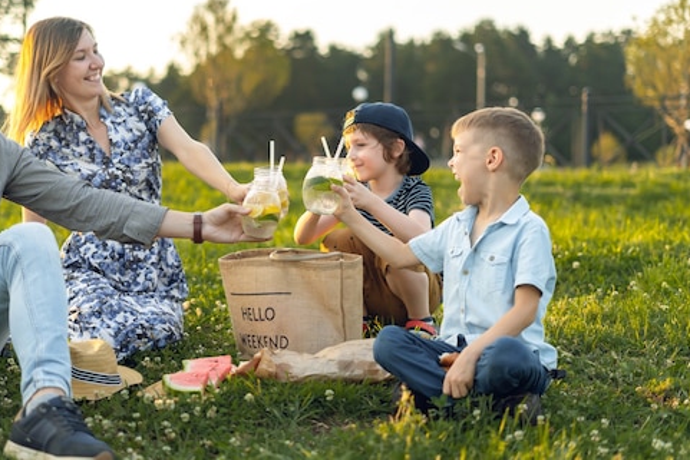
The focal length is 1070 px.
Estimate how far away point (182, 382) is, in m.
4.00
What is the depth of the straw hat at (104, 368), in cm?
396.1
